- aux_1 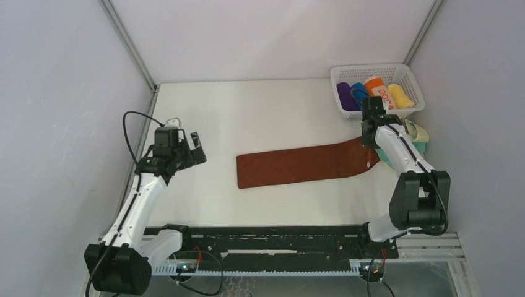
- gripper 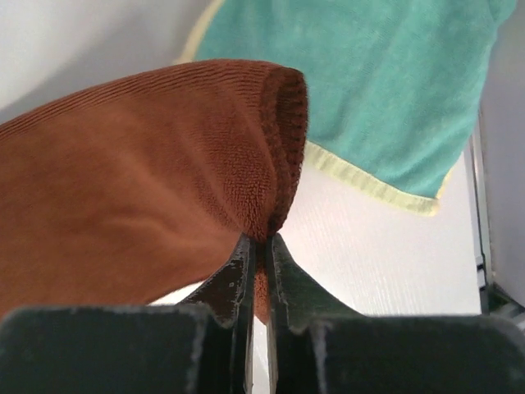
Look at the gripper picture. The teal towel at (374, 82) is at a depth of 9.7 inches.
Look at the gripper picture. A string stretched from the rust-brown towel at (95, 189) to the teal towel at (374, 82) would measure 7.7 inches.
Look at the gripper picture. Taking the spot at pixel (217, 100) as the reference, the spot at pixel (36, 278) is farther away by 1.6 inches.
